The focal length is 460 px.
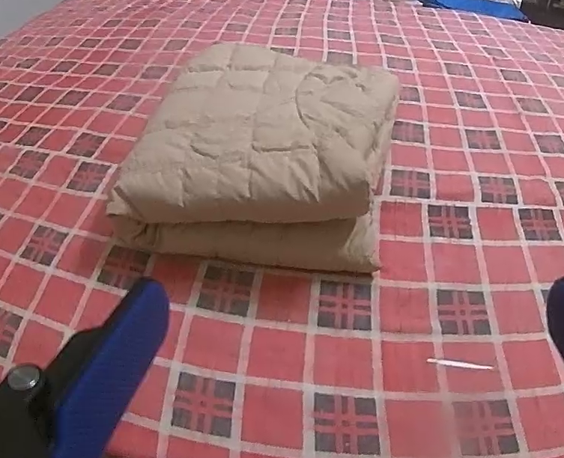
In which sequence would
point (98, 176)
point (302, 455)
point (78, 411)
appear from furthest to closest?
1. point (98, 176)
2. point (302, 455)
3. point (78, 411)

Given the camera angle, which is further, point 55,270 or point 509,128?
point 509,128

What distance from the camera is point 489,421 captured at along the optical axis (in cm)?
26.5

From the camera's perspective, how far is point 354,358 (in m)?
0.305

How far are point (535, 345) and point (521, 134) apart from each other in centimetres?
33.5

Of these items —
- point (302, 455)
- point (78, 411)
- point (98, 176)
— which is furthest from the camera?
point (98, 176)

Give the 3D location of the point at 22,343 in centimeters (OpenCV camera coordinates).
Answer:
(-19.5, 9.2, 29.4)

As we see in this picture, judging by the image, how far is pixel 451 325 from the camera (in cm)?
32.5

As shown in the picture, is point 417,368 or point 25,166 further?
point 25,166

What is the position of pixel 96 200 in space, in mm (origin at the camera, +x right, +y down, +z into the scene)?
(-177, -21, 409)

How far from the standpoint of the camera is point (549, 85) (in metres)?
0.641

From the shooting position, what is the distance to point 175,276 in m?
0.353

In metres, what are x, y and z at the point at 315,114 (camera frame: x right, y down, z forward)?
(0.028, -0.098, 0.386)

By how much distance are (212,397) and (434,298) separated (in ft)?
0.602

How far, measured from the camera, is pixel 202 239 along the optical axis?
346 millimetres

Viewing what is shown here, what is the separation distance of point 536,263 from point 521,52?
580mm

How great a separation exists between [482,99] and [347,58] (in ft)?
0.759

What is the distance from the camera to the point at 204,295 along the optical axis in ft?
1.121

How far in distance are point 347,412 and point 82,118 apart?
455 millimetres

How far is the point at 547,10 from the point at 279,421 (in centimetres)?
264.0

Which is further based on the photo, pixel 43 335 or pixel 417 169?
pixel 417 169

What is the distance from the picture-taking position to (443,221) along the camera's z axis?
0.407 m

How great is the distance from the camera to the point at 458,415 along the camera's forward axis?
27.1cm
